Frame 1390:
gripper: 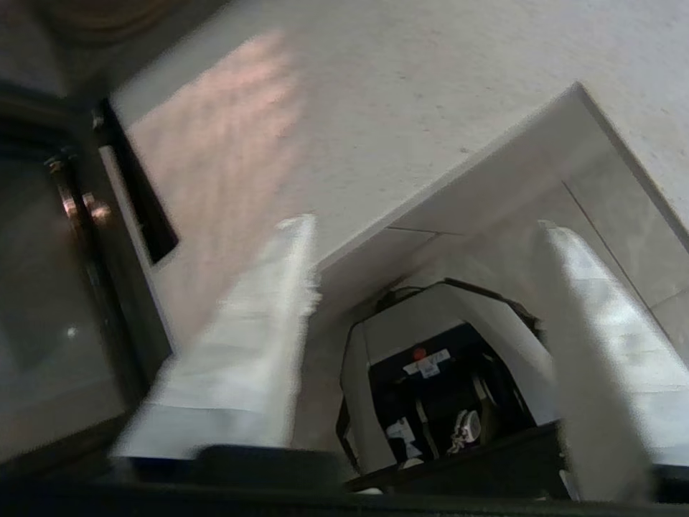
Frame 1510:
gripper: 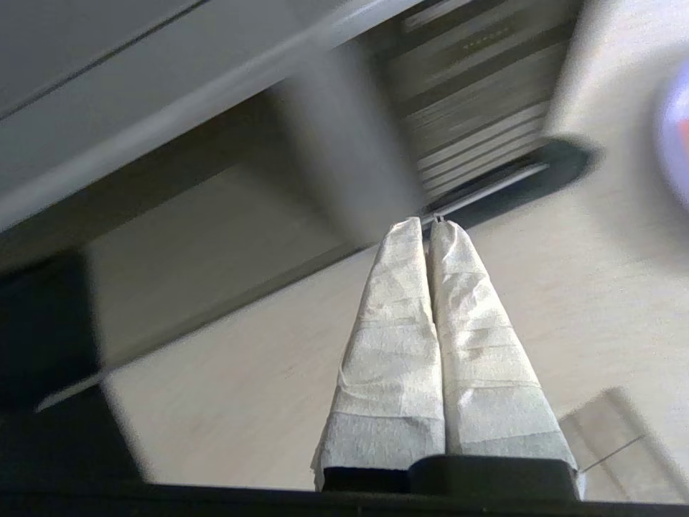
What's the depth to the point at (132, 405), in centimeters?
44.5 cm
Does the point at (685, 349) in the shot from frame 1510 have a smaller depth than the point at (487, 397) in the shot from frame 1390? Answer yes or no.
yes
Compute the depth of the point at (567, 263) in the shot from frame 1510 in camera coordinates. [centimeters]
36.5 cm
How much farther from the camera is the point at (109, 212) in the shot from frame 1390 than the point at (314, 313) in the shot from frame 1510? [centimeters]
9.4 cm
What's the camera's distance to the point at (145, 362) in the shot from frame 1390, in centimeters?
46.2 cm
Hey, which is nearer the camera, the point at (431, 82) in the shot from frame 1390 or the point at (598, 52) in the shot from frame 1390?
the point at (598, 52) in the shot from frame 1390
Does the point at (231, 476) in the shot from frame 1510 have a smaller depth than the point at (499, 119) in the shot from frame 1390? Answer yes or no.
no
